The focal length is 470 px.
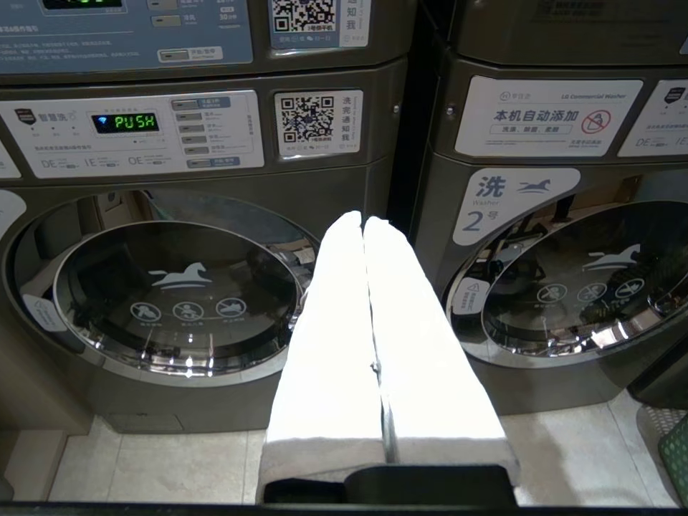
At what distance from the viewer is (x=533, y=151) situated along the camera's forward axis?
0.607 meters

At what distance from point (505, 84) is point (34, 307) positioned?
786 millimetres

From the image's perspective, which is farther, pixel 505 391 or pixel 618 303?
pixel 505 391

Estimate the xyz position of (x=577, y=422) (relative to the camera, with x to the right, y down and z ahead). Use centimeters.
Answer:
(62.8, 44.3, 129.0)

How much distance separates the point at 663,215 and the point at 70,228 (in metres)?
0.886

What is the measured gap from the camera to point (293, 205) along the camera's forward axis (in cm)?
64.8

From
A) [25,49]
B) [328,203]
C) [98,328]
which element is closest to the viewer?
[25,49]

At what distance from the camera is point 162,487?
3.743 feet

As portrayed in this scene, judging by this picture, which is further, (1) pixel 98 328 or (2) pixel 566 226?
(1) pixel 98 328

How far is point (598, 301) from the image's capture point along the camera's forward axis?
0.905 meters

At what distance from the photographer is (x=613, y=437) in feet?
4.158

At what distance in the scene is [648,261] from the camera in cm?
83.7

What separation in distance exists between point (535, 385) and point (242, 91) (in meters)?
0.993

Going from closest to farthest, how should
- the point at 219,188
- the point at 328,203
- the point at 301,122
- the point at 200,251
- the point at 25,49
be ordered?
the point at 25,49
the point at 301,122
the point at 219,188
the point at 328,203
the point at 200,251

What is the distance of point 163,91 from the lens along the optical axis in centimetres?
49.1

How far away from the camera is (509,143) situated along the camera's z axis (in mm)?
598

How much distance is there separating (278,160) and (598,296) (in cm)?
66.0

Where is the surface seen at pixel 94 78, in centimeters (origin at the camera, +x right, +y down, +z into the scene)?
(-25.6, -18.4, 47.0)

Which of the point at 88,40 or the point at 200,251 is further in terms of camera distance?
the point at 200,251

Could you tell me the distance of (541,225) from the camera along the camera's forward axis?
72.5 cm

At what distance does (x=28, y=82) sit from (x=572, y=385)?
1.232 m

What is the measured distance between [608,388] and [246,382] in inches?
36.12

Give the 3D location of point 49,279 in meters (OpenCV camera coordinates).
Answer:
(-0.468, 0.034, 0.722)
